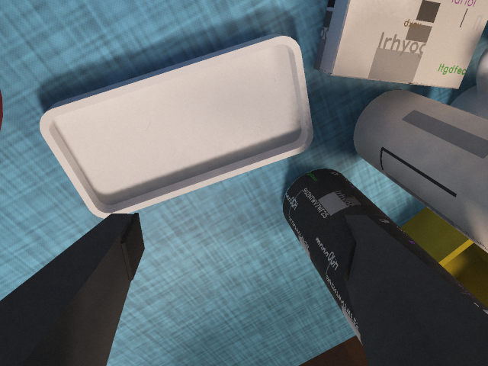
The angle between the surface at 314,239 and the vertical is 0 deg.
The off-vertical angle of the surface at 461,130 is 0 deg.
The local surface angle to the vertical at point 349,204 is 0 deg.
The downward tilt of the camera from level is 58 deg.
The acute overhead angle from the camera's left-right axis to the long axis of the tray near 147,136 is 15 deg.
